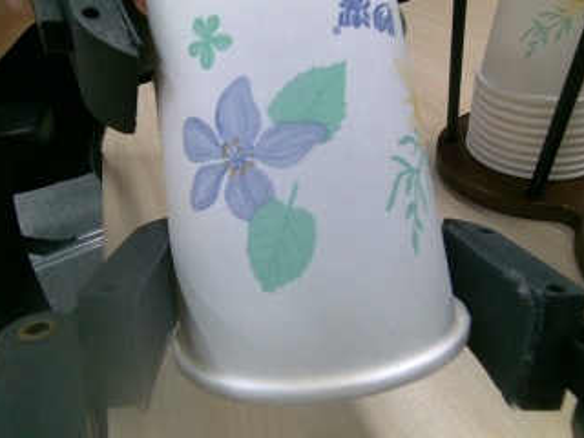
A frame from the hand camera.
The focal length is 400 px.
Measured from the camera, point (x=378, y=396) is 155 mm away.
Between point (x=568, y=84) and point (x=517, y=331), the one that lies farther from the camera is point (x=568, y=84).
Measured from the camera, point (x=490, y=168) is 229 mm away.
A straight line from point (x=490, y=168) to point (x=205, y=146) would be 211 mm long.
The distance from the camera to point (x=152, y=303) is 63 mm.
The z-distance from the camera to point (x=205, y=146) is 60 mm.
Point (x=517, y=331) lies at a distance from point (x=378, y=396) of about 106 mm.
